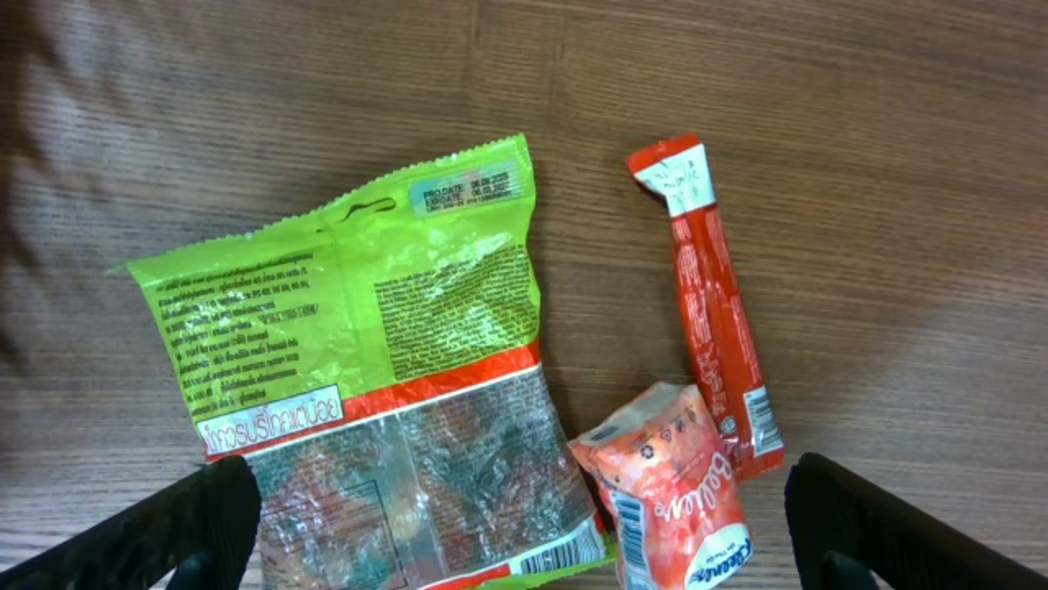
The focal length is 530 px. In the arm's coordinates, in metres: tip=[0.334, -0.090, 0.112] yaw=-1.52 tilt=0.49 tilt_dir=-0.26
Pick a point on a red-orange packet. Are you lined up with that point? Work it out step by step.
Red-orange packet: pixel (667, 164)
Spot straight below the gripper: (479, 393)
Gap right in the picture ≈ 0.078 m
Gap up in the picture ≈ 0.089 m
Picture right, in the arm's axes = (cos(yaw), sin(yaw)) = (cos(-1.52), sin(-1.52)) = (0.051, -0.999)
Picture up, in the arm's axes = (-sin(yaw), cos(yaw)) = (0.999, 0.051)
Move = gap right × picture right + gap up × picture up = 0.078 × (0.051, -0.999) + 0.089 × (0.999, 0.051) = (0.093, -0.073) m
Target = tip + move = (0.334, -0.090) + (0.093, -0.073) = (0.427, -0.163) m
Length of the move = √(0.093² + (-0.073)²) = 0.118 m
Lined up (within 0.02 m)? 0.118 ≥ 0.02, so no
